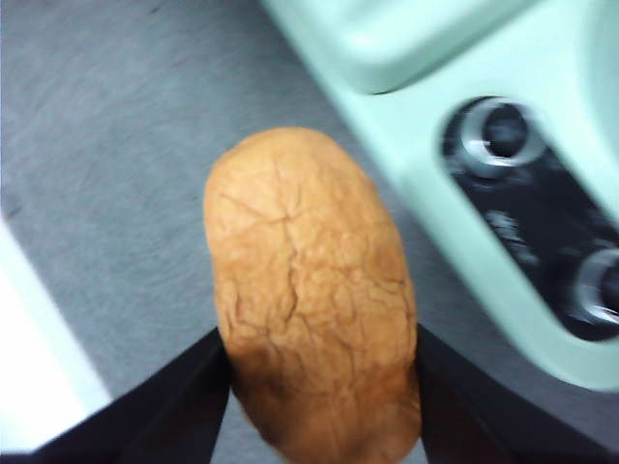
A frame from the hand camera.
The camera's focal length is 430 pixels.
the point at <117, 202> observed depth (millimeters): 279
line length the point at <512, 203> to the point at <117, 202> (millimeters): 231
depth to the point at <239, 24> (millimeters): 290
the point at <109, 318> z-depth (millimeters): 269
the point at <181, 245> observed depth (millimeters): 273
depth at the point at <172, 185> (millimeters): 279
